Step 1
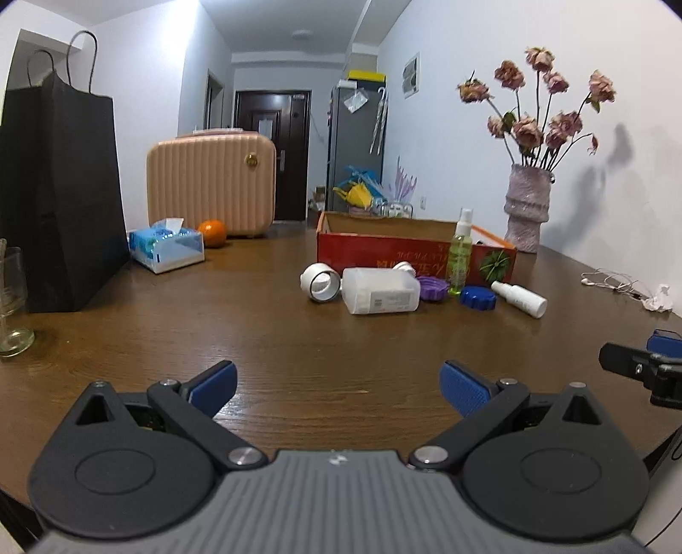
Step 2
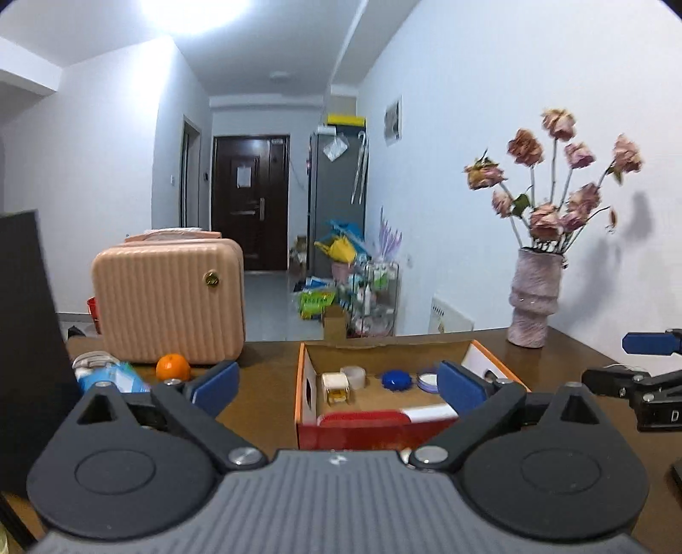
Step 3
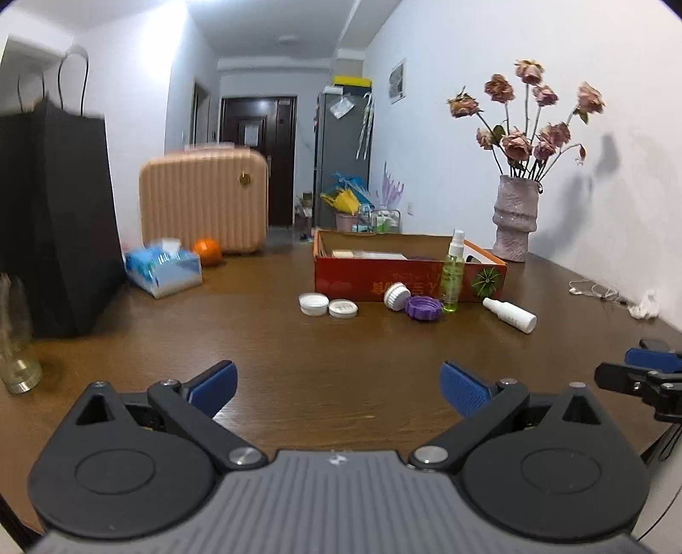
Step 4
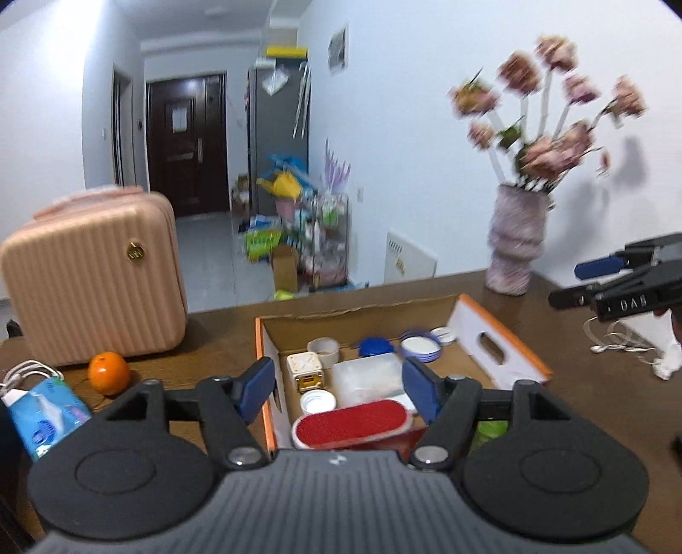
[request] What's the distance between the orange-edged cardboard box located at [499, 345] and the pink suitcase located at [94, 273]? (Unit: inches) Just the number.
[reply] 22.9
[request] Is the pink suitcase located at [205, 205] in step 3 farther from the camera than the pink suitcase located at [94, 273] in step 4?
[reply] yes
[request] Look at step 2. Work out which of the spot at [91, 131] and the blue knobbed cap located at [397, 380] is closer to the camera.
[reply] blue knobbed cap located at [397, 380]
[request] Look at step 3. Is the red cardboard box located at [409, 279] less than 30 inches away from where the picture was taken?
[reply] yes
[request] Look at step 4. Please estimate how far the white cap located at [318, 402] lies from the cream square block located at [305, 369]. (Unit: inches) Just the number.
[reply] 1.9
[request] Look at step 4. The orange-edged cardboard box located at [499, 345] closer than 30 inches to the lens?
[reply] yes
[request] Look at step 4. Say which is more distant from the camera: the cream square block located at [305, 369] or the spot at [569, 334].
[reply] spot at [569, 334]
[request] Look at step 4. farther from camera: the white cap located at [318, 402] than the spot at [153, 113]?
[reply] no
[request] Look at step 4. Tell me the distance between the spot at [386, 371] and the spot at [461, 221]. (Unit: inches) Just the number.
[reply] 36.0
